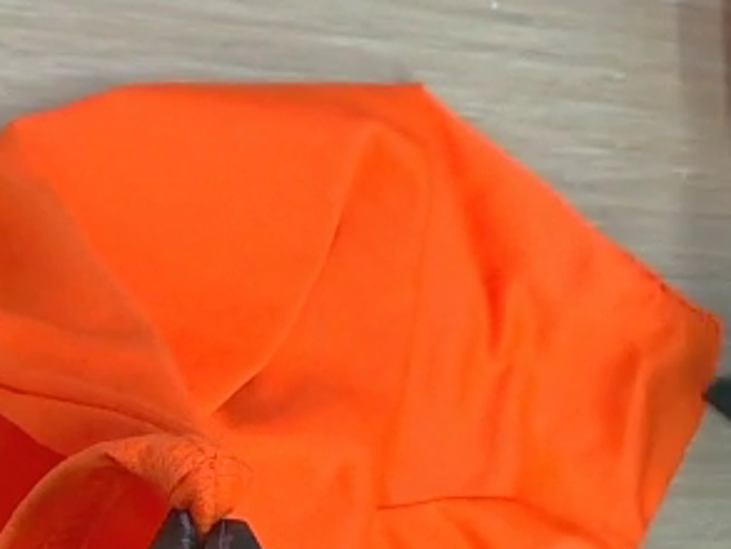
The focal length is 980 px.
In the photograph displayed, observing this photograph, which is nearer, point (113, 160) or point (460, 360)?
point (113, 160)

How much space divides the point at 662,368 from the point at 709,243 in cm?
8.5

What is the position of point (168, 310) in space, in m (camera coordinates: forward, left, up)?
(0.381, 0.078, -0.014)

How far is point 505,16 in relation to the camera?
19.75 inches

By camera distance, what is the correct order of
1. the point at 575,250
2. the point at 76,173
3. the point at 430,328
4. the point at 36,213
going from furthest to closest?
the point at 575,250, the point at 430,328, the point at 76,173, the point at 36,213

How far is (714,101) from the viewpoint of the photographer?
54.9 cm

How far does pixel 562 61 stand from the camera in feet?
1.680

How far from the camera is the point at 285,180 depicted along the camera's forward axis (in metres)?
0.412

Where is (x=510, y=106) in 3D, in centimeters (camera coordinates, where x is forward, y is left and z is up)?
(49.6, -6.7, 7.8)

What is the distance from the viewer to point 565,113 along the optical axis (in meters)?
0.508

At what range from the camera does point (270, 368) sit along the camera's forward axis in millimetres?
402

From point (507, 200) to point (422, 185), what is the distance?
4.3 centimetres

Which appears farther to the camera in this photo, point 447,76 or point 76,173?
point 447,76

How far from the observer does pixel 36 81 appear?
1.312 ft

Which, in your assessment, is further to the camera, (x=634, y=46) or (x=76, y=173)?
(x=634, y=46)

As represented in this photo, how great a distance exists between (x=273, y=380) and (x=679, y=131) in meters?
0.263

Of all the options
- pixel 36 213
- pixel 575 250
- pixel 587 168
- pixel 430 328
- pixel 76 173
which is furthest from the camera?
pixel 587 168

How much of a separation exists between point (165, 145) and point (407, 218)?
4.36 inches

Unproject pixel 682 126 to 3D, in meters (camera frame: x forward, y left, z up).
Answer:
(0.538, -0.159, 0.073)

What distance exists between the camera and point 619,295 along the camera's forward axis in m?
0.481

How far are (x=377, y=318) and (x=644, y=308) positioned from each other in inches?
5.47

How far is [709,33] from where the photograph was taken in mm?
554

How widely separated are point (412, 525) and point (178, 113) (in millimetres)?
200
